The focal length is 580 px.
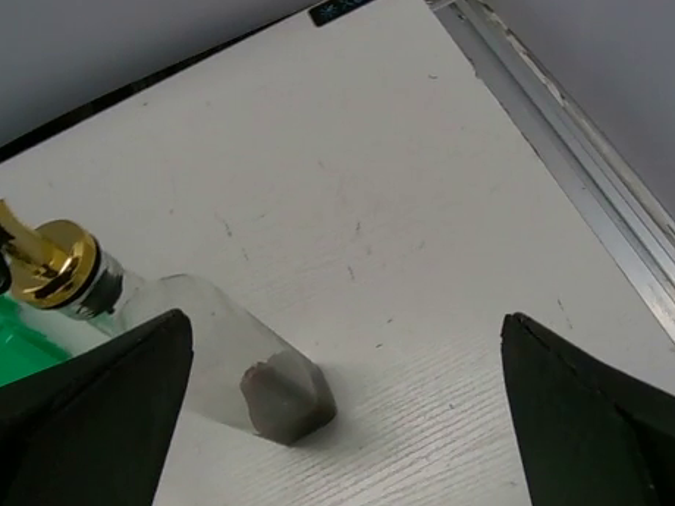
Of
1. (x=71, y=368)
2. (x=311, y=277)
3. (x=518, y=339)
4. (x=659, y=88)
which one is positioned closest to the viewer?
(x=71, y=368)

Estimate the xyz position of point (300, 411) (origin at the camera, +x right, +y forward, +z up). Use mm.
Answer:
(-25, 392, -108)

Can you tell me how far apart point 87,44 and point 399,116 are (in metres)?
0.36

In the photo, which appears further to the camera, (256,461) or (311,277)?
(311,277)

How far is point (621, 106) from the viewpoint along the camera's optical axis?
1.500ft

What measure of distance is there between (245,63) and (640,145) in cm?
40.9

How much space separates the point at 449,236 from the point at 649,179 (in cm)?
17.2

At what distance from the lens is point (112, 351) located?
0.371ft

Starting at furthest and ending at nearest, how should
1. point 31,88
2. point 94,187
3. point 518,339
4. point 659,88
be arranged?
point 31,88 → point 94,187 → point 659,88 → point 518,339

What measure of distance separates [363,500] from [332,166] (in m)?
0.29

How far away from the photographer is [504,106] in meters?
0.52

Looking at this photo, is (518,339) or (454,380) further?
(454,380)

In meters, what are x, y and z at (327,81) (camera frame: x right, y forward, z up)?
(-0.009, 0.591, 0.175)

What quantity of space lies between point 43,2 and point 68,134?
14.0 cm

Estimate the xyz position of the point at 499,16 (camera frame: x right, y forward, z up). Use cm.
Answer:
(17.0, 59.3, 24.7)

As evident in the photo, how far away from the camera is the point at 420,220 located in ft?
1.60

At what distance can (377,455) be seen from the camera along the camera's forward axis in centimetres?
41.4

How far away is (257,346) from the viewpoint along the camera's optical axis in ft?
1.08

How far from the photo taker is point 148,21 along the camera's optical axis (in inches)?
25.11

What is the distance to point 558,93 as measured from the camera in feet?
1.75

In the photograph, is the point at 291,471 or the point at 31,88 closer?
the point at 291,471

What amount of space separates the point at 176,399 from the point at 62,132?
2.033 ft

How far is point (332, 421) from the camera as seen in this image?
43.5 cm
